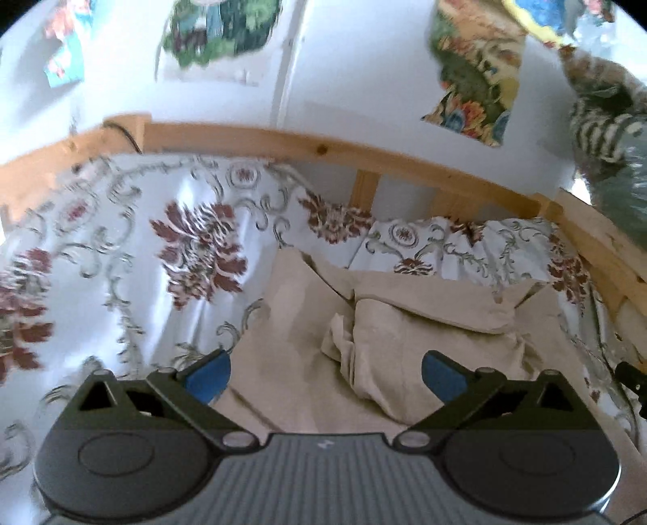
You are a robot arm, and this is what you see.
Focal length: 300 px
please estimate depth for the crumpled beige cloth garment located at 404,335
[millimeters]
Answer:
346 mm.
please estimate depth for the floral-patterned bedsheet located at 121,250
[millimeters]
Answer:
302 mm.
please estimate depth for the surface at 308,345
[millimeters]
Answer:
350 mm.
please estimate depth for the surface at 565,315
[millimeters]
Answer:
439 mm.
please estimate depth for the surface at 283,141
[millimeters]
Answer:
549 mm.
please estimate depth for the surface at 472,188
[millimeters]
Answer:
620 mm.
